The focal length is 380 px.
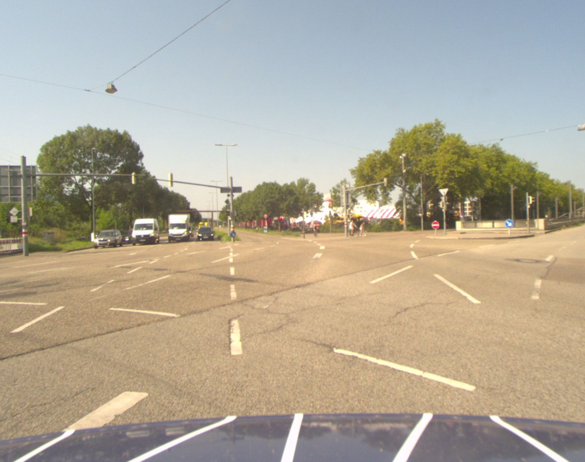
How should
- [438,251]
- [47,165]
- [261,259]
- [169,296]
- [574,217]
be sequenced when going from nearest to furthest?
[169,296]
[261,259]
[438,251]
[47,165]
[574,217]

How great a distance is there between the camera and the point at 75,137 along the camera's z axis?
4131 cm

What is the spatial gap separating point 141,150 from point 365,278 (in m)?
41.1

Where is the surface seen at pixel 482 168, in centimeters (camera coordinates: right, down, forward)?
(3219, -1067, 6369)

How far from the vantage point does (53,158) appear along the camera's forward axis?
39456mm

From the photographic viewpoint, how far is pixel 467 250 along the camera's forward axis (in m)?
17.3

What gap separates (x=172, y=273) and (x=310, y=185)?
58804mm

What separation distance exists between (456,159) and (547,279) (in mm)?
48088

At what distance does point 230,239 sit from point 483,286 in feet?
109

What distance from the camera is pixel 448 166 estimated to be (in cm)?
5417

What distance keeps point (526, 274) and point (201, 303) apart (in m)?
8.37

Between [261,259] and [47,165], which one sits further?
[47,165]

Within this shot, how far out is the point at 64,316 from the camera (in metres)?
6.85

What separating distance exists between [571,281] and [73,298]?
37.4 ft

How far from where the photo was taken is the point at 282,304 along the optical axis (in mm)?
7205

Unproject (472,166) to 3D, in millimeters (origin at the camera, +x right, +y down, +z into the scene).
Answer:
(25396, -9018, 52791)

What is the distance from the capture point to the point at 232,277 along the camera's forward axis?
34.1 feet

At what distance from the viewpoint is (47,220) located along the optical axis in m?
45.7

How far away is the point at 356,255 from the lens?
49.6 ft

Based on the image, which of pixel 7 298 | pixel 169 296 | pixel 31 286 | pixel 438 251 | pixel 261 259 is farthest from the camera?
pixel 438 251

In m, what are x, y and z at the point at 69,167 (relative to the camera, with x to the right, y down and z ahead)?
(-22.53, -6.45, 38.97)

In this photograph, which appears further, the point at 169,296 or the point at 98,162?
the point at 98,162

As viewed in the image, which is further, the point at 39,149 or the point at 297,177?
the point at 297,177
